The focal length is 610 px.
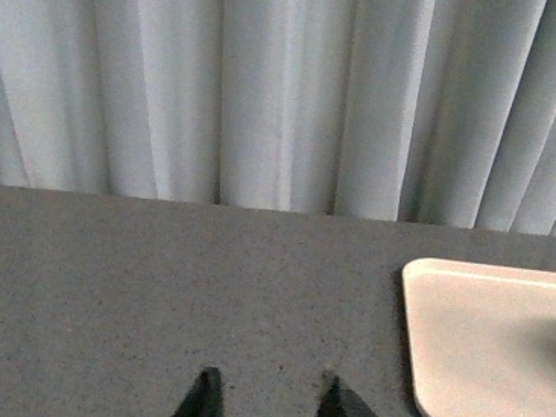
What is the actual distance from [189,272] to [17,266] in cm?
16.7

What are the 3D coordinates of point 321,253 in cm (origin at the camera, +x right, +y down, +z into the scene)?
(4.3, 4.8, 63.0)

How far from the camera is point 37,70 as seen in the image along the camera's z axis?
0.645 meters

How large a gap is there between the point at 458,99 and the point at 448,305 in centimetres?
22.2

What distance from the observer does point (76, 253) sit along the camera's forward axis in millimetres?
592

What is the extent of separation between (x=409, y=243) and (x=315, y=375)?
0.833 feet

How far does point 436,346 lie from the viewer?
498 millimetres

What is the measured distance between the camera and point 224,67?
64.4 cm

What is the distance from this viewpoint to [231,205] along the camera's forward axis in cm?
72.8

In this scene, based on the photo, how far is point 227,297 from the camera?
541mm

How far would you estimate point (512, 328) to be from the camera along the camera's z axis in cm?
53.3

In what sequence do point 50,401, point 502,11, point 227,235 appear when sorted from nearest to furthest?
point 50,401
point 502,11
point 227,235

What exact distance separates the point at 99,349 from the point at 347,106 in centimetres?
37.2

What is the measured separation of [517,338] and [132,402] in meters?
0.320

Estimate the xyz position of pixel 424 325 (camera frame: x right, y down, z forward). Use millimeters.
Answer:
(123, 100, 523)

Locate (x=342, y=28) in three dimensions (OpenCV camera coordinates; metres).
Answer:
(0.063, -0.179, 0.634)

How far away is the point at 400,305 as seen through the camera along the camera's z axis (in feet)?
1.817

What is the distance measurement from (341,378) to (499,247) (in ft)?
0.978

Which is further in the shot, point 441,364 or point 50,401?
point 441,364

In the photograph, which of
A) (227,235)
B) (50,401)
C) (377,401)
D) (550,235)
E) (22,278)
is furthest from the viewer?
(550,235)

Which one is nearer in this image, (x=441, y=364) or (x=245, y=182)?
(x=441, y=364)

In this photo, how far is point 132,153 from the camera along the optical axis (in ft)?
2.248

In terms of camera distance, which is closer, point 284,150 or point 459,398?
point 459,398
